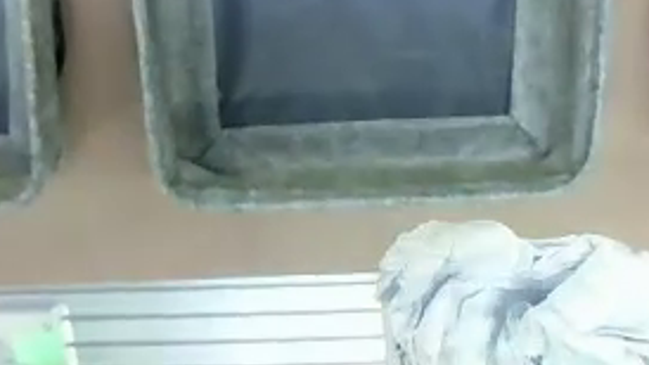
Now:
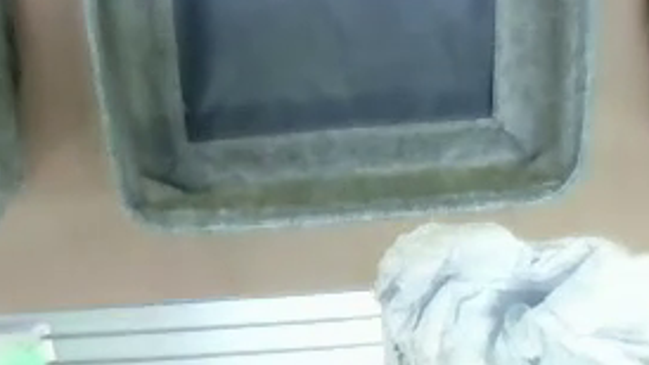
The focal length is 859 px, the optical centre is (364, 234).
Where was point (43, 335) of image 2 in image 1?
[63, 316]
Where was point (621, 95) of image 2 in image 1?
[632, 99]
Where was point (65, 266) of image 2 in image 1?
[95, 242]
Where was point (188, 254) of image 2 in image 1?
[214, 235]
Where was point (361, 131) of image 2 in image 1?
[385, 123]
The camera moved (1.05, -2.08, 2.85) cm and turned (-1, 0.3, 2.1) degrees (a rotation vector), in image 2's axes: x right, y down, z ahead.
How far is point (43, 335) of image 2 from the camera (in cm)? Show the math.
Same point in image 1: (63, 316)
Lens distortion: too large to triangulate
Estimated depth: about 76.6 cm
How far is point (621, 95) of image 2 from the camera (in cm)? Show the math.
Same point in image 1: (632, 99)
Lens distortion: too large to triangulate
Estimated depth: about 57.9 cm
